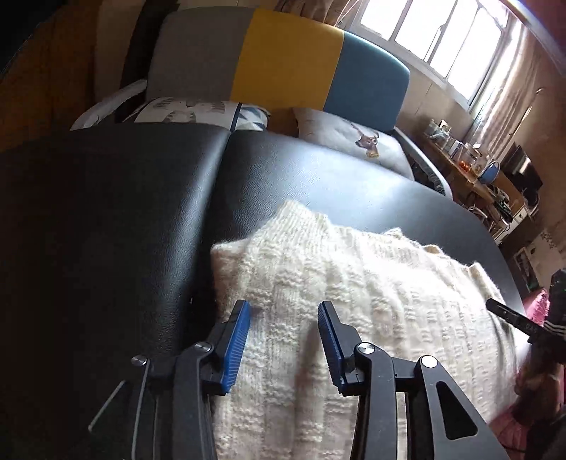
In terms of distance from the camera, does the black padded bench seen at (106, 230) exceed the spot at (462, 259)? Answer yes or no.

No.

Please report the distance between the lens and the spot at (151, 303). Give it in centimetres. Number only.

14.7

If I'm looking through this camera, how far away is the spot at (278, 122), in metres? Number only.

0.789

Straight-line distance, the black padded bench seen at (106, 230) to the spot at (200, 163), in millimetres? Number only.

150

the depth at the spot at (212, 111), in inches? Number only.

21.5

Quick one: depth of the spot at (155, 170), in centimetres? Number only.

23.3

